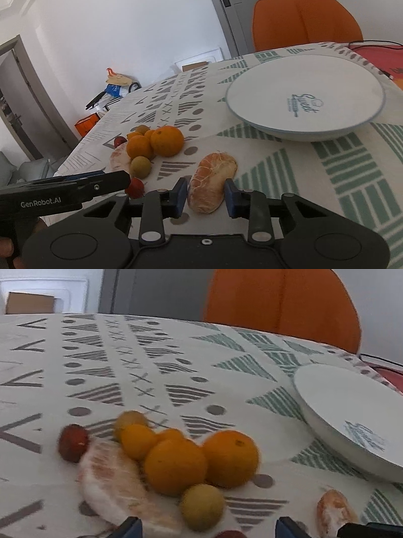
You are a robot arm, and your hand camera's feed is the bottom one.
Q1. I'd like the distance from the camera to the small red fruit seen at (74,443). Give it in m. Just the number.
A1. 0.209

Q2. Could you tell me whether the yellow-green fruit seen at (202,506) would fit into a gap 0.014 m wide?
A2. No

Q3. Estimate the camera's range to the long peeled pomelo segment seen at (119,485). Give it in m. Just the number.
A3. 0.193

